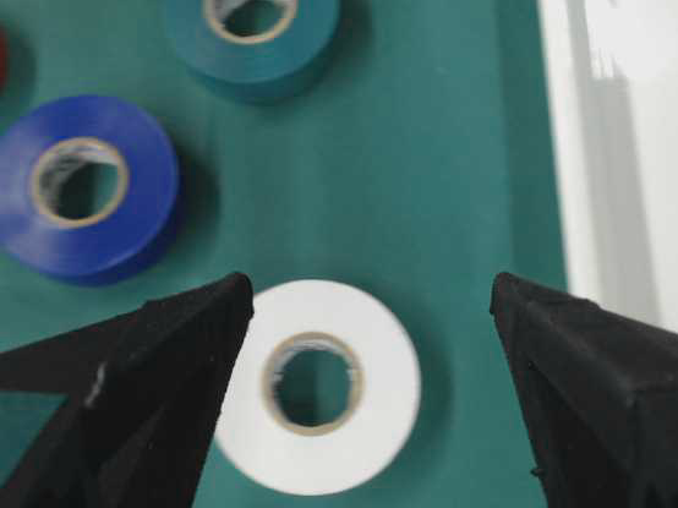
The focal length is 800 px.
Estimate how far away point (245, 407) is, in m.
0.276
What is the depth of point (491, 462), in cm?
28.8
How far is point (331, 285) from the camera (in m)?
0.288
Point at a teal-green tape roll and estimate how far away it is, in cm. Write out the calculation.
Location: (264, 66)
Edge pixels: (168, 30), (334, 30)
Span in the image = 334 - 168 = 166 px
Actual span ≈ 6.7 cm
Distance = focal length * actual span / span in the image = 800 * 6.7 / 166 = 32.3 cm
